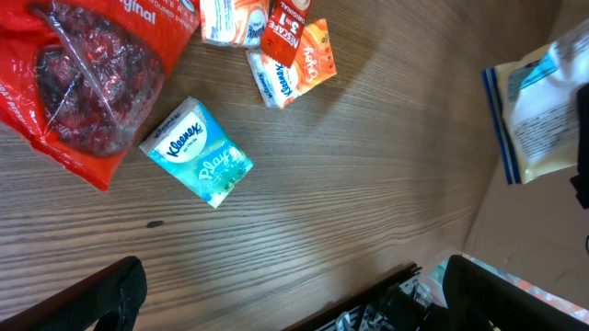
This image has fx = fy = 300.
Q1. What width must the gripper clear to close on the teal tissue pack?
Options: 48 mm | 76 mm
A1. 48 mm

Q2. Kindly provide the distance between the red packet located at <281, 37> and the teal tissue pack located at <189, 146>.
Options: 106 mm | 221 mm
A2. 106 mm

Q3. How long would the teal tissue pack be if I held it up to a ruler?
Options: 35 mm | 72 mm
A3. 72 mm

